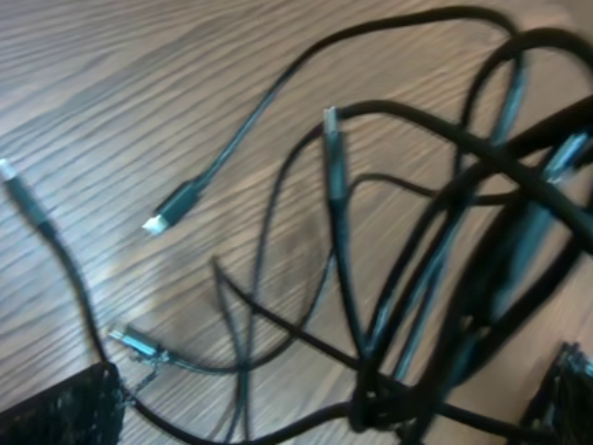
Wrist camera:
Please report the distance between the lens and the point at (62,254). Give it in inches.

11.1 inches

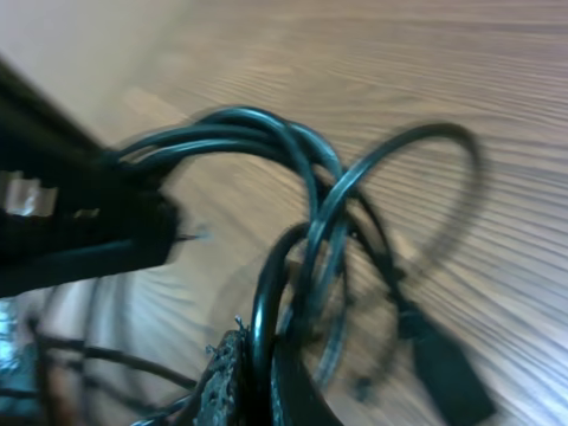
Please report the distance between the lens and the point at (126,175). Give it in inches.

4.0 inches

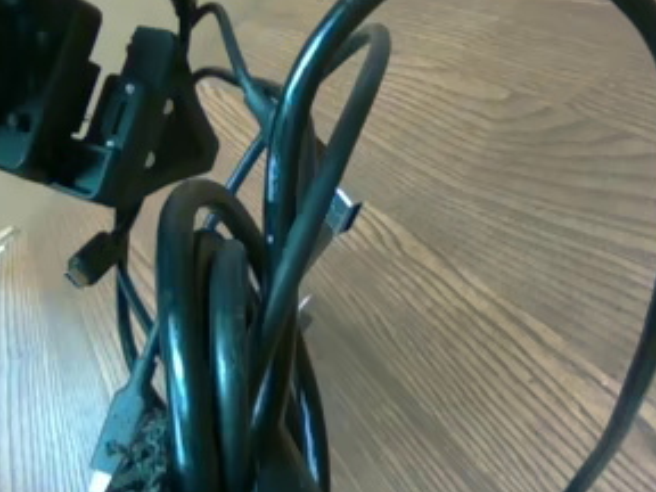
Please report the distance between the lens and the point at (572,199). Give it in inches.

17.1 inches

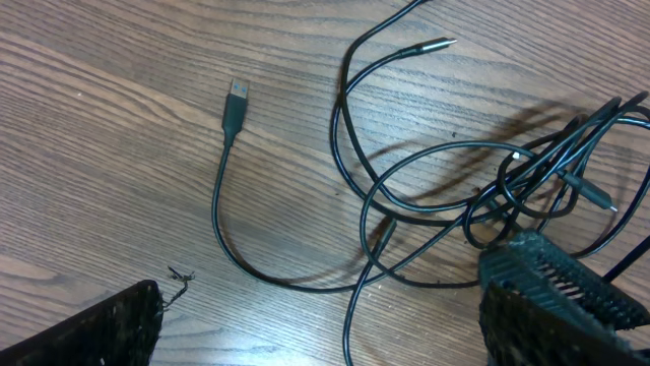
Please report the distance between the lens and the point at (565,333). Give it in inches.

2.6 inches

